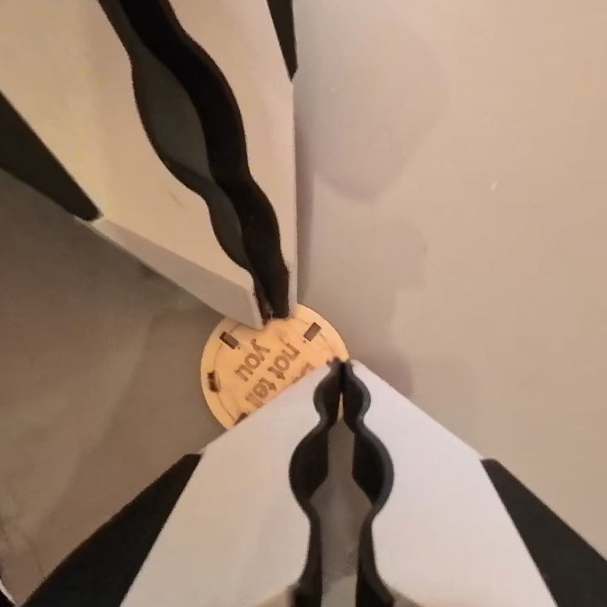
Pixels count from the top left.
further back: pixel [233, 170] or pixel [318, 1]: pixel [318, 1]
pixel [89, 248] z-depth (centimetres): 17.9
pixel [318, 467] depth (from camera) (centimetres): 10.1
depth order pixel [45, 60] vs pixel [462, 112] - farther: pixel [462, 112]
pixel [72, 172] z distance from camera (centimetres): 10.9
